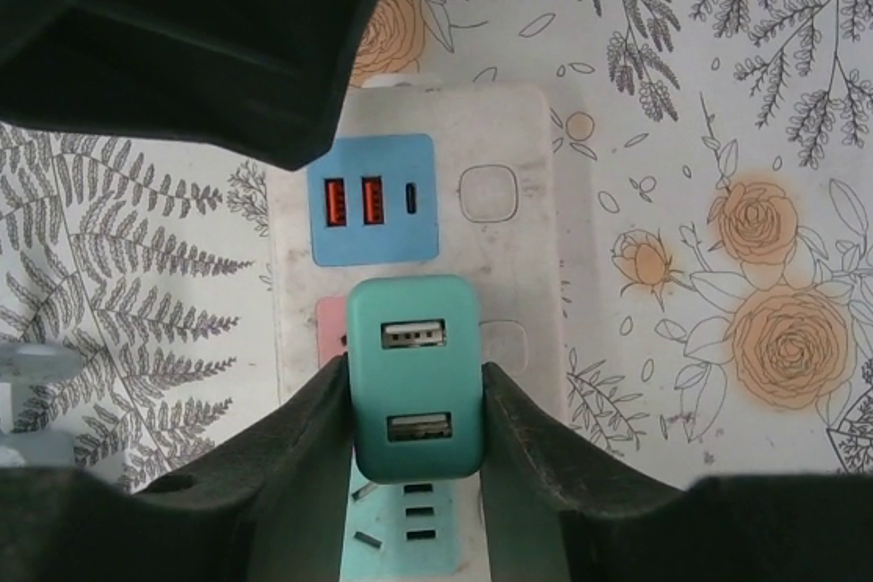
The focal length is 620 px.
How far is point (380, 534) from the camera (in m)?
0.164
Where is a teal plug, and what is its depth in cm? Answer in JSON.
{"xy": [412, 334], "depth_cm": 12.4}
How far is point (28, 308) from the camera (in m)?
0.192
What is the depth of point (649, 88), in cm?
19.7
